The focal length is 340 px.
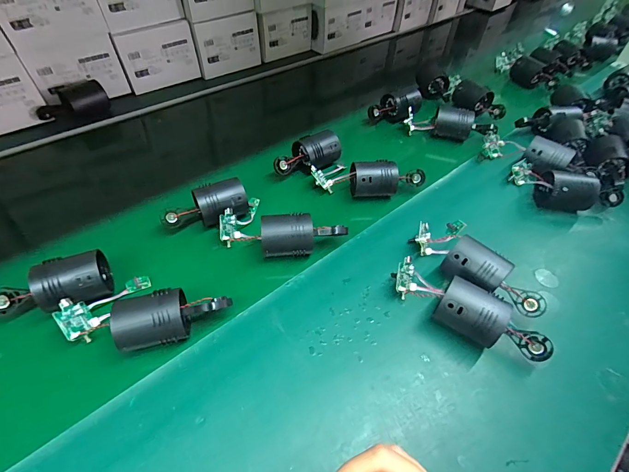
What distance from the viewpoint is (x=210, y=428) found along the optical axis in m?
0.32

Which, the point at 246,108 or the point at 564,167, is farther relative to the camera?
the point at 246,108

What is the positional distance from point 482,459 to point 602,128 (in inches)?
25.09

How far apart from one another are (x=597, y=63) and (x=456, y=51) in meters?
0.57

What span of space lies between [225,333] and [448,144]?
22.29 inches

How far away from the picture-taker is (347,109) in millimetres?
1142

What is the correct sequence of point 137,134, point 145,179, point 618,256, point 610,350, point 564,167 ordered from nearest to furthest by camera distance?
point 610,350 < point 618,256 < point 564,167 < point 137,134 < point 145,179

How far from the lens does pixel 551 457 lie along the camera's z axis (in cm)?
31.9

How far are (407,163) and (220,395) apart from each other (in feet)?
1.92

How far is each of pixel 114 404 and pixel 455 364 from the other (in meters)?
0.34

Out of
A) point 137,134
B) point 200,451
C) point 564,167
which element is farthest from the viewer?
point 137,134

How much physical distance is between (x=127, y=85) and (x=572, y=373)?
88.6 centimetres

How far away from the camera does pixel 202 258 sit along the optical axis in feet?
1.52

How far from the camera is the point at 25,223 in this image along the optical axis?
74.8 centimetres

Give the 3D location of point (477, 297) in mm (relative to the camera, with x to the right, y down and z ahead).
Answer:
(174, 66, 365)

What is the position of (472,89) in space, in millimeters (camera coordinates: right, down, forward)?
(333, -309, 719)

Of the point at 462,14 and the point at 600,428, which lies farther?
the point at 462,14

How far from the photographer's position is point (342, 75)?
1057mm

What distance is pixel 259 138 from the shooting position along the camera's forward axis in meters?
0.99

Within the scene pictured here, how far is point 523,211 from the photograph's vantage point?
1.794ft

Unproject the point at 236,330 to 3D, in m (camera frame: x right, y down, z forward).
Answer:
(-0.087, 0.105, 0.381)

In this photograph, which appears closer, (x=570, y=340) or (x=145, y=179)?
(x=570, y=340)

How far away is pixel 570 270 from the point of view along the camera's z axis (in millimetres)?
468
